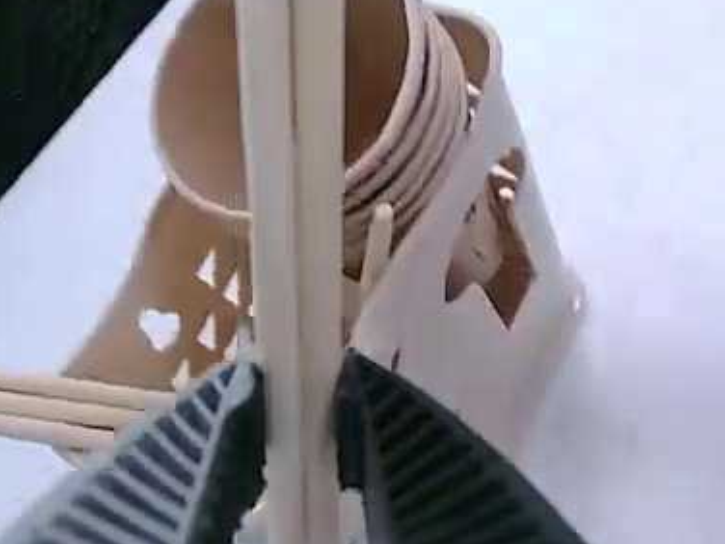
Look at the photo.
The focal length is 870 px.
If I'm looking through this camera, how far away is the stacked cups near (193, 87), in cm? 21.4 centimeters from the camera.
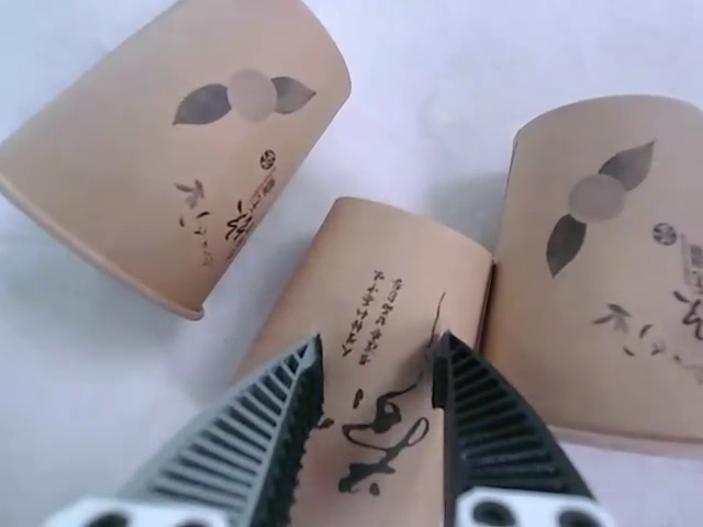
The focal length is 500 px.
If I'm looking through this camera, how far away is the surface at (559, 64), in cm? 15.1 centimeters from the camera.
